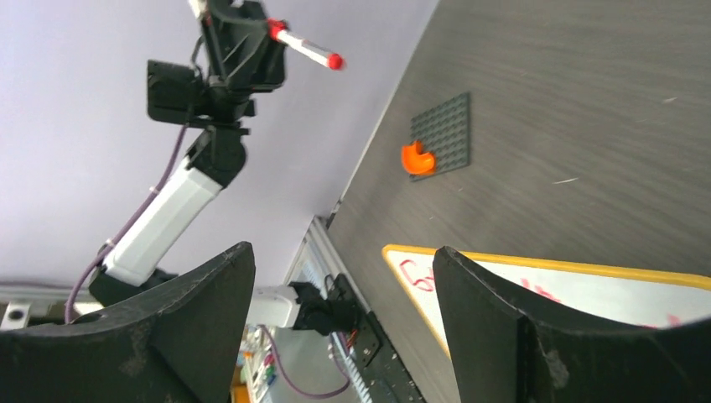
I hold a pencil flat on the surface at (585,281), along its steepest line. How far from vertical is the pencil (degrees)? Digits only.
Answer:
42
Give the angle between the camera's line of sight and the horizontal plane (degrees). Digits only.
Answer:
33
